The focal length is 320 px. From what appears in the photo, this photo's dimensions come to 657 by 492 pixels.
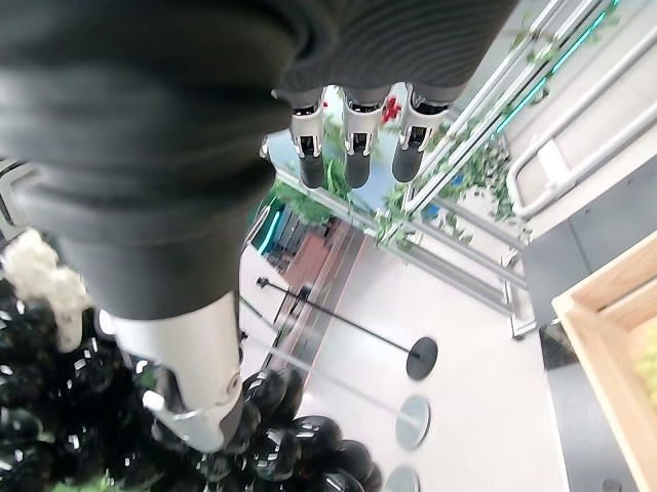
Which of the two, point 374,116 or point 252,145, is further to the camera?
point 374,116

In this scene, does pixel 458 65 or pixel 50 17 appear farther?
pixel 458 65

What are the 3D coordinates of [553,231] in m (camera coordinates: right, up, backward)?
(0.686, 0.091, -0.921)

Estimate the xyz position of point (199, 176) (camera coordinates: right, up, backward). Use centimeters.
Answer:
(-2.0, 1.5, -5.7)

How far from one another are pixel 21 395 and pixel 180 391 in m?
0.083

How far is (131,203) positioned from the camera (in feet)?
0.181

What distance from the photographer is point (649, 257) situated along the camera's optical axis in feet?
1.521

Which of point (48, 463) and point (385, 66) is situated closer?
point (385, 66)

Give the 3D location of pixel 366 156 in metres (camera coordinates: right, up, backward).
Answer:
(0.032, 0.064, -0.193)

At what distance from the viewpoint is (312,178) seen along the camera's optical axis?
0.206m

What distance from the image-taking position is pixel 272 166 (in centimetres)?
7.0

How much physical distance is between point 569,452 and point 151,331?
0.711 meters

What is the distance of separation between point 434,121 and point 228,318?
127 millimetres

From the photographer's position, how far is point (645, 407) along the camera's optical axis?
1.363 feet

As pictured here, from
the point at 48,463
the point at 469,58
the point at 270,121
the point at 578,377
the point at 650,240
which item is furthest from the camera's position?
the point at 578,377

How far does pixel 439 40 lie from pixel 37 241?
0.168m

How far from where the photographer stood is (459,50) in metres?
0.078

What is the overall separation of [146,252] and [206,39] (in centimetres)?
3.8

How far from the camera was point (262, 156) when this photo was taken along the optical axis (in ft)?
0.219

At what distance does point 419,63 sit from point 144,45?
6.5 cm

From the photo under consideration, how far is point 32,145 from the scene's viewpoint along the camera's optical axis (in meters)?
0.050

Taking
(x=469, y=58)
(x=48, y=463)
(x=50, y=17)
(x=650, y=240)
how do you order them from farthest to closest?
(x=650, y=240)
(x=48, y=463)
(x=469, y=58)
(x=50, y=17)

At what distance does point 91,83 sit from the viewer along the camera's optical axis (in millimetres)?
44
